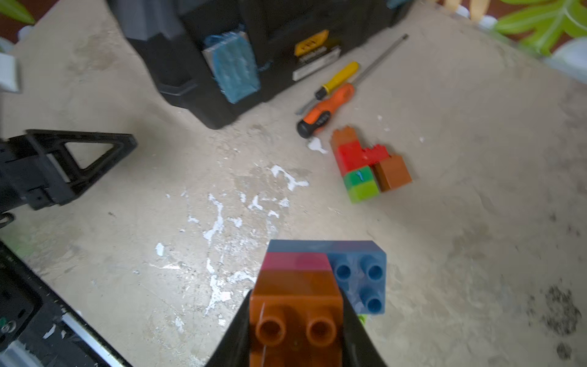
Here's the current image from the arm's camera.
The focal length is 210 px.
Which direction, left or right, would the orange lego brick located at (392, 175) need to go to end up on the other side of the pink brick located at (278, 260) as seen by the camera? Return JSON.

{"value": "left"}

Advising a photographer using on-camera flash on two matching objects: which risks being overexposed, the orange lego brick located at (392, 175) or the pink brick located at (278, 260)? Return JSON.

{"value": "the pink brick"}

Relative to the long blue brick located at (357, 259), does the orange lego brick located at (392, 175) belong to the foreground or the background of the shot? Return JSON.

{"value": "the background"}

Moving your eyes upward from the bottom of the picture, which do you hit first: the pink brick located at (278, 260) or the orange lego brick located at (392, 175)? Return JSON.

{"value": "the pink brick"}

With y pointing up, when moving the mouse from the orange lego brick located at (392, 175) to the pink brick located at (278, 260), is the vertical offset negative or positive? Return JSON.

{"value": "negative"}

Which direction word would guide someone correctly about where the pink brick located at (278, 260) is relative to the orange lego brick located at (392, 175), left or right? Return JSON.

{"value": "left"}

